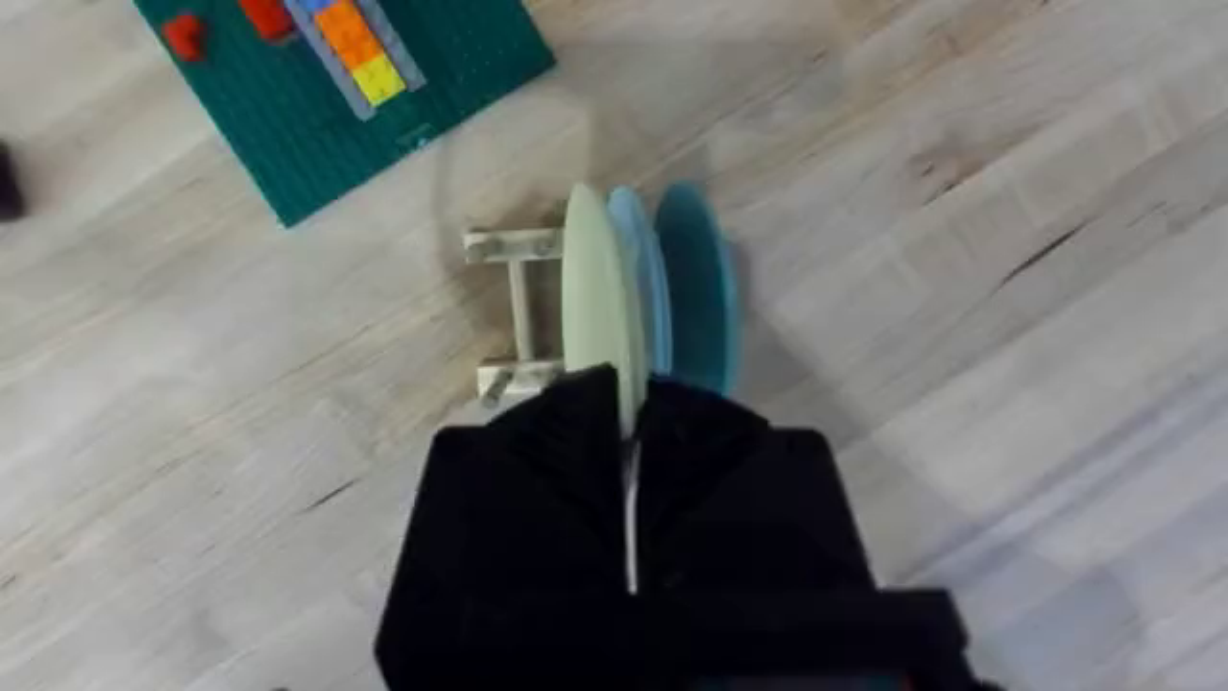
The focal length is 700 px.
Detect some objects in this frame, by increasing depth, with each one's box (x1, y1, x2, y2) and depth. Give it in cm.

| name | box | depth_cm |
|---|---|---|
| light blue plate | [656, 184, 741, 395] | 26.0 |
| orange lego brick | [330, 25, 384, 71] | 28.1 |
| yellow lego brick | [351, 52, 407, 107] | 28.4 |
| gray lego piece | [355, 0, 426, 92] | 28.4 |
| gray lego piece | [284, 0, 376, 121] | 28.6 |
| orange lego brick | [163, 13, 205, 61] | 33.0 |
| black plastic object | [0, 142, 25, 221] | 34.5 |
| green lego baseplate | [134, 0, 555, 226] | 34.6 |

